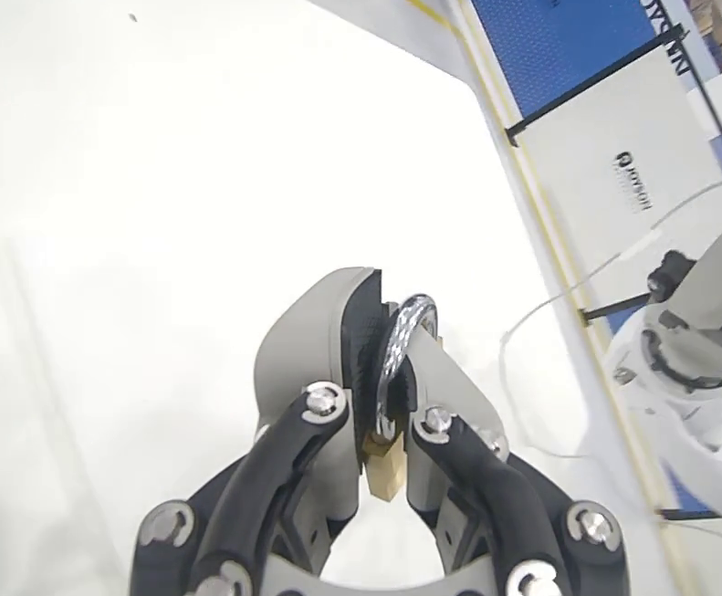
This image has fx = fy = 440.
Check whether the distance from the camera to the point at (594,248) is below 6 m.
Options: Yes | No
Yes
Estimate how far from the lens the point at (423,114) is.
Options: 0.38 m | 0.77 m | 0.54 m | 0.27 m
0.54 m
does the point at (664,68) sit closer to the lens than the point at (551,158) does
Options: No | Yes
Yes
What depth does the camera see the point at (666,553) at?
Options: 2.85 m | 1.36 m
2.85 m
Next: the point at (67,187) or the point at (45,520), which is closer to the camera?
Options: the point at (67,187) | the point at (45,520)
the point at (45,520)
